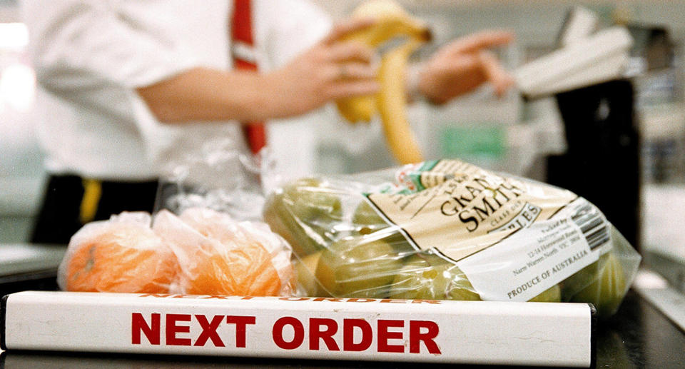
<question>the depth at the orange at (232, 258)? Use a full sentence.</question>
<answer>The distance between the lens and the orange at (232, 258) is 61.8 cm.</answer>
<question>Depth of the 'granny smith' label at (495, 226) from the viewer? Use a full sentence.</question>
<answer>The camera sees the 'granny smith' label at (495, 226) at a depth of 62.2 cm.</answer>
<question>I'd like the real length of the green apple at (357, 268), please. Use a full sentence.</question>
<answer>The true length of the green apple at (357, 268), not its pixel size, is 6.4 cm.</answer>
<question>Which measures more along its longest side: the bag of green apples at (452, 237) or the 'granny smith' label at (495, 226)? Use a full sentence.</question>
<answer>Judging true size, the larger of the bag of green apples at (452, 237) and the 'granny smith' label at (495, 226) is the bag of green apples.</answer>
<question>Looking at this picture, how long is the orange at (232, 258)? Use a full sentence.</question>
<answer>End to end, the orange at (232, 258) spans about 9.6 cm.</answer>
